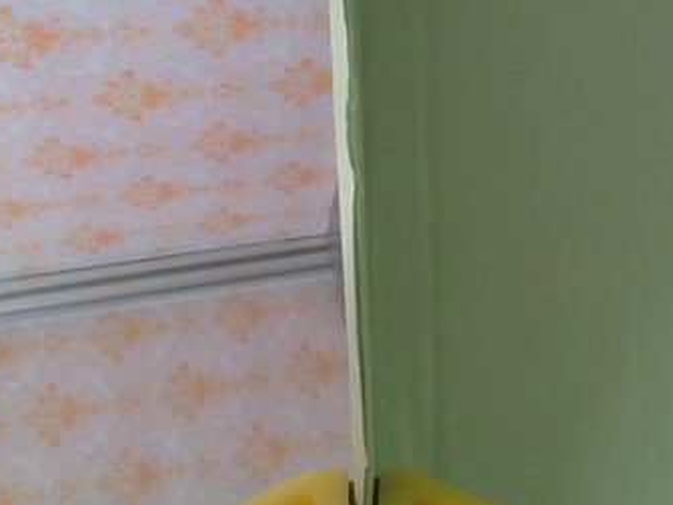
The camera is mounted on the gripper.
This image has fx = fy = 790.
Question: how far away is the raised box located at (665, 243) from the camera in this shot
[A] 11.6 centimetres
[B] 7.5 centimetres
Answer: [A]

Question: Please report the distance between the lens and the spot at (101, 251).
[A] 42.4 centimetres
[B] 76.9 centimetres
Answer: [B]

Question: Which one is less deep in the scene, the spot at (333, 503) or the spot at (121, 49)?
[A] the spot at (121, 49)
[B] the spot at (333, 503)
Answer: [B]

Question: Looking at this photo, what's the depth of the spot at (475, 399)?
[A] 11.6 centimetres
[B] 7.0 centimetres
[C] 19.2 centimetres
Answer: [A]

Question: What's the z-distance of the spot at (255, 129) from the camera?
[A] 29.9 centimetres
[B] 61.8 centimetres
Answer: [B]

